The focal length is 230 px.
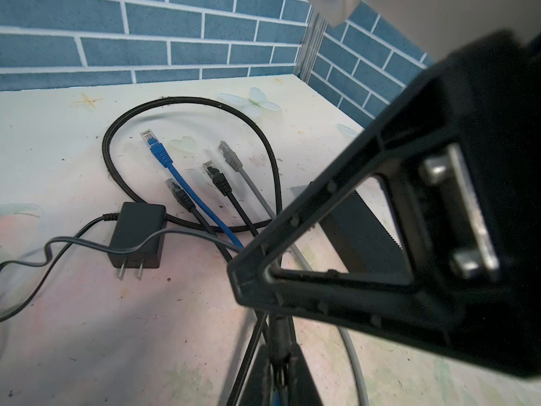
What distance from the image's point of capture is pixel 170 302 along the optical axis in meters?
0.188

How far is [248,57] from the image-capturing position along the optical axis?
0.528 metres

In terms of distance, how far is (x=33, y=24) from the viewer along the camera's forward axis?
0.990 ft

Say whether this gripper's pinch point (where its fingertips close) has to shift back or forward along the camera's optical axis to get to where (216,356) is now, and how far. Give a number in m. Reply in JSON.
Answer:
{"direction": "forward", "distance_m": 0.081}

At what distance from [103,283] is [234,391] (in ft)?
0.431

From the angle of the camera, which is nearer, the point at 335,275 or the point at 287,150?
the point at 335,275

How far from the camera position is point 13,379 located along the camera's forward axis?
137mm

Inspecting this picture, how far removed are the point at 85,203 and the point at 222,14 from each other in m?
0.389

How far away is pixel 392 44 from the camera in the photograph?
502mm

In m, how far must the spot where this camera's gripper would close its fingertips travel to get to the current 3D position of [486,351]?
0.069

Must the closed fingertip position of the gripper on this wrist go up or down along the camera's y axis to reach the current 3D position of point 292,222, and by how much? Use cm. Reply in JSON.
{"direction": "up", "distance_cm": 5.3}

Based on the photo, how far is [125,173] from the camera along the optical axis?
0.262m

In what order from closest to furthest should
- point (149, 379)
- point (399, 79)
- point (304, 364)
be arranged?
point (304, 364), point (149, 379), point (399, 79)

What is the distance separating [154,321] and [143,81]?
0.393 m

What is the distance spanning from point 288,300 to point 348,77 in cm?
63.8

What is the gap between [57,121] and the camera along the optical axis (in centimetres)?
28.6

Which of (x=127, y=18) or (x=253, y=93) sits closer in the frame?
(x=127, y=18)

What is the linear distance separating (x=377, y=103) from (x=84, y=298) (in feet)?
2.050

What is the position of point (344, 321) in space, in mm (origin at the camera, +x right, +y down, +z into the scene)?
(21, 32, 62)

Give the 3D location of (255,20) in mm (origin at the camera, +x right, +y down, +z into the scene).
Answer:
(-30, -338, 486)

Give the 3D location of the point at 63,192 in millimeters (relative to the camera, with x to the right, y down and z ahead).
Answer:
(-200, -10, 228)

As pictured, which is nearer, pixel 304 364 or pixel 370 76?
pixel 304 364

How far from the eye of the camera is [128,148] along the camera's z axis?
0.288 m

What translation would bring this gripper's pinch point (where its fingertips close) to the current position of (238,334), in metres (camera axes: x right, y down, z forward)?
(-0.029, 0.045, 0.095)

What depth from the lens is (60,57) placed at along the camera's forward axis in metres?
0.333

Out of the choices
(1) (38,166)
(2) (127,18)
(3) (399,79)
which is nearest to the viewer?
(1) (38,166)

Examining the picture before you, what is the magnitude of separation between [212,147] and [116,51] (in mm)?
208
